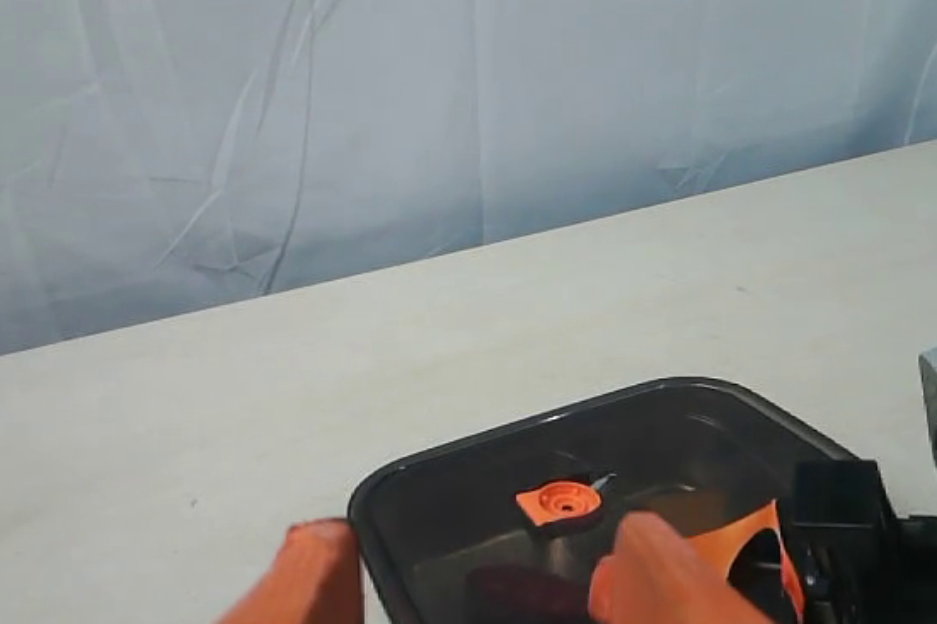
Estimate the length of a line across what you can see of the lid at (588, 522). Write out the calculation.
Physical span ~ 23.7 cm
Opposite edges: (378, 593), (832, 442)
Span in the image = sqrt((832 - 378)**2 + (593 - 442)**2) = 478 px
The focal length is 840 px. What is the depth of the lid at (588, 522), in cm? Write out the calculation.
Distance from the camera = focal length * physical span / span in the image = 840 * 23.7 / 478 = 41.6 cm
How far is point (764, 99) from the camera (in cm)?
93.3
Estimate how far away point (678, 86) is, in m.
0.875
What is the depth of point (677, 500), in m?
0.453
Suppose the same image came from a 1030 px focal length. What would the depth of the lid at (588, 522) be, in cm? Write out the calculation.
Distance from the camera = focal length * physical span / span in the image = 1030 * 23.7 / 478 = 51.1 cm
